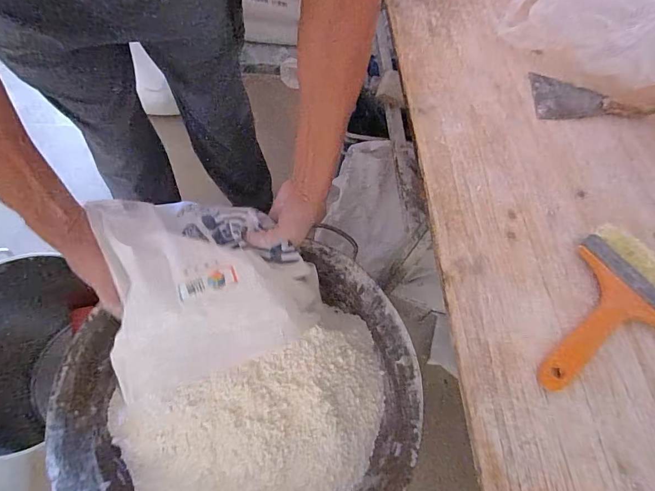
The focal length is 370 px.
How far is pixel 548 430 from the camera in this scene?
13.23 inches

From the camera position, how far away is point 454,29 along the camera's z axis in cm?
60.2

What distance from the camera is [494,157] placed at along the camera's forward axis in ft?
1.581

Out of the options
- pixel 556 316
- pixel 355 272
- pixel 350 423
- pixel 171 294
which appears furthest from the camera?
pixel 355 272

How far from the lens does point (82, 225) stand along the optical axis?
1.497 ft

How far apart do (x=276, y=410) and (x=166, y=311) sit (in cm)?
23.1

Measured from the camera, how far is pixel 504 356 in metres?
0.364

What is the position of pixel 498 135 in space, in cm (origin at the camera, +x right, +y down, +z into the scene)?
(22.7, -14.6, 50.1)

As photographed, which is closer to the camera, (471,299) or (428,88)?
(471,299)

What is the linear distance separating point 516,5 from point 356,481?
73.5 cm

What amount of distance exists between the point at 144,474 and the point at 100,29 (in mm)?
617

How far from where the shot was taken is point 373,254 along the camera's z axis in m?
0.861

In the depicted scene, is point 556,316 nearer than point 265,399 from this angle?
Yes

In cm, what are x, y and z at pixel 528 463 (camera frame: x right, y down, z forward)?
(17.2, 18.8, 32.4)

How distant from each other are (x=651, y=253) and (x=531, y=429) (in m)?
0.251

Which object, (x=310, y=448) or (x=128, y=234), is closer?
(x=128, y=234)

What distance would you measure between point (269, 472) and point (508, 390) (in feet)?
1.179

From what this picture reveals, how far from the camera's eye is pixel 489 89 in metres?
0.541

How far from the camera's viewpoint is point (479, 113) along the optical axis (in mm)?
515

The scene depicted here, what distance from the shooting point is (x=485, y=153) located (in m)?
0.483

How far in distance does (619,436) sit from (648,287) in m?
0.160

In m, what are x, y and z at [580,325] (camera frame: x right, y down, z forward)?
(0.259, 0.082, 0.386)

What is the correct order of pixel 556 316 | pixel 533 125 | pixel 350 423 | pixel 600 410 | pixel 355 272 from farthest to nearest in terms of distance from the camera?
pixel 355 272 > pixel 350 423 > pixel 533 125 > pixel 556 316 > pixel 600 410
